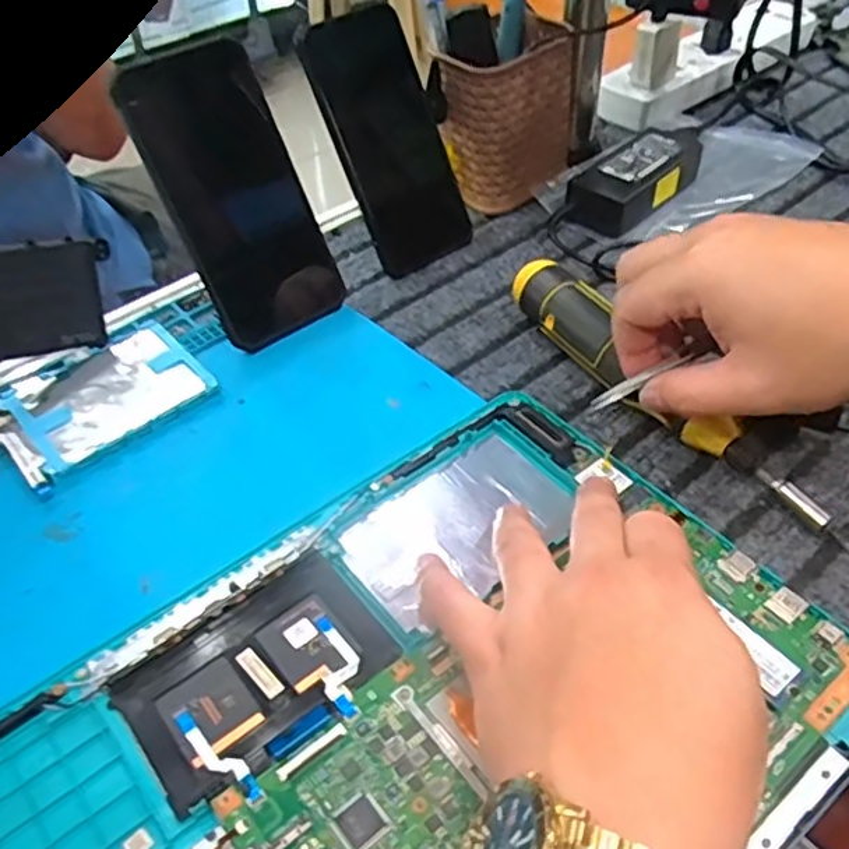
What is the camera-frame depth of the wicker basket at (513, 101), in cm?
56.0
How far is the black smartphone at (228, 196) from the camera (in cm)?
45.2
